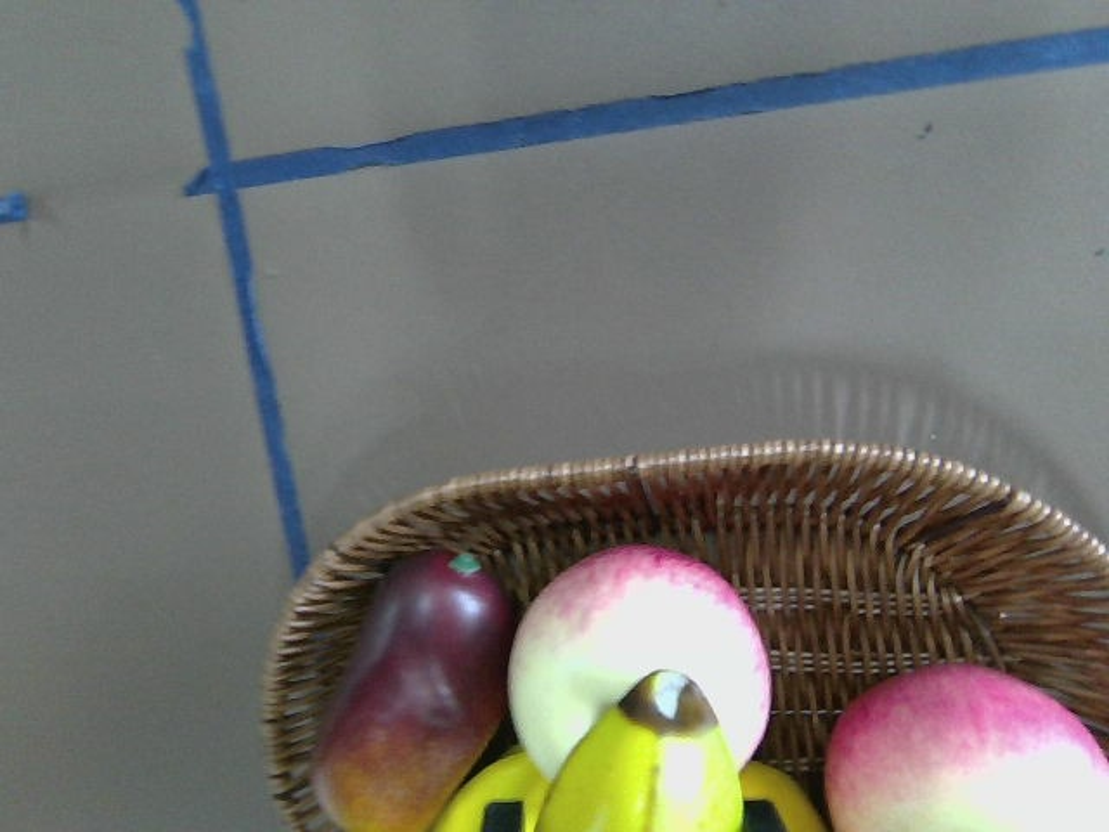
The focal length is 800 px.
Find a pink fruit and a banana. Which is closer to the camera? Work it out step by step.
Pink fruit: pixel (636, 611), depth ≈ 23.5 cm
Banana: pixel (652, 767), depth ≈ 14.1 cm
Compare the depths: 14.1 < 23.5
Answer: banana
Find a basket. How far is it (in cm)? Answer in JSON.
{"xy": [879, 562], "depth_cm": 27.5}
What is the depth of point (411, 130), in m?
0.281
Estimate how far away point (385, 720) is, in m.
0.262
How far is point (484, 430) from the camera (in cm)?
30.2
